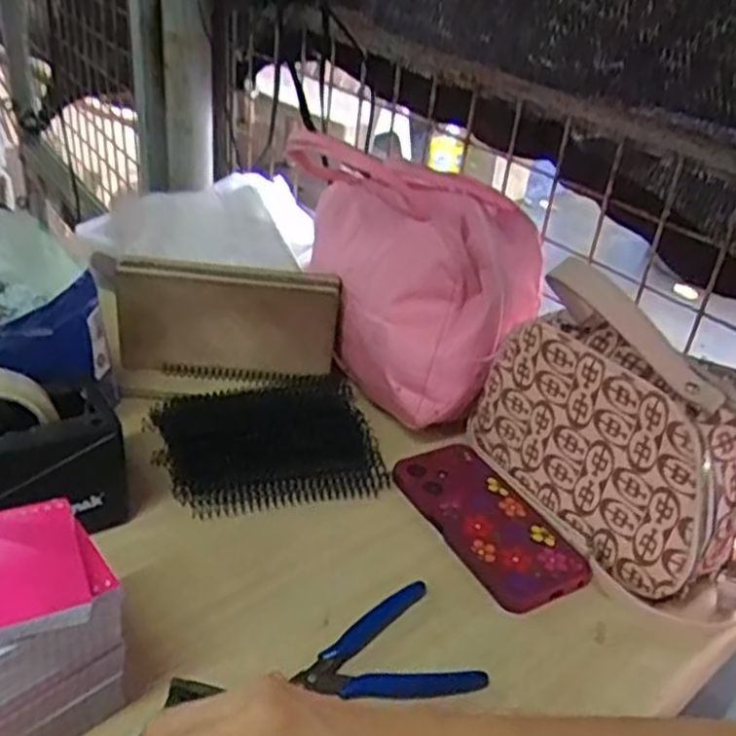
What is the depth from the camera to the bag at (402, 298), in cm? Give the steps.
Edges: (414, 163), (414, 430)
Real size across the line of sight ≈ 24.4 cm
Size in the image = 430 - 163 = 267 px
Focal length ≈ 780 px
Distance = focal length * real size / size in the image = 780 * 24.4 / 267 = 71.3 cm
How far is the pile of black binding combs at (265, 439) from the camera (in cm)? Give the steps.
Edges: (151, 461), (372, 432)
Real size across the line of sight ≈ 18.6 cm
Size in the image = sqrt((372 - 151)^2 + (461 - 432)^2) = 223 px
Distance = focal length * real size / size in the image = 780 * 18.6 / 223 = 65.1 cm
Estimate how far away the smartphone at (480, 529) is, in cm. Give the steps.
Edges: (418, 454), (560, 597)
Real size across the line of sight ≈ 15.6 cm
Size in the image = sqrt((560 - 418)^2 + (597 - 454)^2) = 202 px
Distance = focal length * real size / size in the image = 780 * 15.6 / 202 = 60.2 cm
